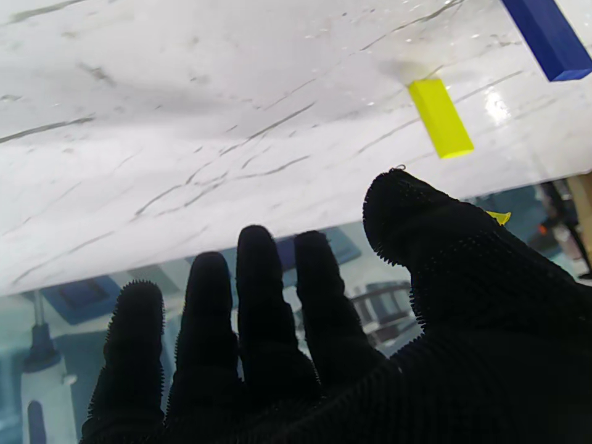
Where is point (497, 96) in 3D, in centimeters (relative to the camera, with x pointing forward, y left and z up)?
(20.8, -12.6, 7.8)

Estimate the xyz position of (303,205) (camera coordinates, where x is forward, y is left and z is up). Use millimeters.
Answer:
(316, -7, 16)

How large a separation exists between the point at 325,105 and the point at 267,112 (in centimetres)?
2.9

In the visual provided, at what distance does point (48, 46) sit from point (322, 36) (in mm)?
86

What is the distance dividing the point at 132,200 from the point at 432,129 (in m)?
0.175

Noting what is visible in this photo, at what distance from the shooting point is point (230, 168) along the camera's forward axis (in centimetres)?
20.2

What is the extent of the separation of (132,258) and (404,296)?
0.511 metres

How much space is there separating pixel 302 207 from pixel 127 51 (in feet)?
0.755

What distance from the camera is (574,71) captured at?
11.8 centimetres

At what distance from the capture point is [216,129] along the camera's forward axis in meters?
0.160

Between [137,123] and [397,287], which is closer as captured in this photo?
[137,123]

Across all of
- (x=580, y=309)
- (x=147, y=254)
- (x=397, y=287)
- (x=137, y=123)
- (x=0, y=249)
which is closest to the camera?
(x=580, y=309)

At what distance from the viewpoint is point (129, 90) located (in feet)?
0.395

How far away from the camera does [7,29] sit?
8.7cm

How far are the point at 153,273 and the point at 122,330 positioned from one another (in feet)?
1.350

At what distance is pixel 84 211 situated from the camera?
201 mm

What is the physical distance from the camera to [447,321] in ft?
0.198

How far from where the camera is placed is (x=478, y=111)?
0.221m

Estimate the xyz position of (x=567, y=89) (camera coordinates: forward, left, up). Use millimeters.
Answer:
(230, -189, 92)

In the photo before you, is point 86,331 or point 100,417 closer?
point 100,417

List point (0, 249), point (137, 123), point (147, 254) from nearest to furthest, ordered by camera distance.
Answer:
1. point (137, 123)
2. point (0, 249)
3. point (147, 254)

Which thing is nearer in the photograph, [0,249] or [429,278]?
[429,278]

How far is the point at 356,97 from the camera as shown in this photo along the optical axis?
6.52 inches
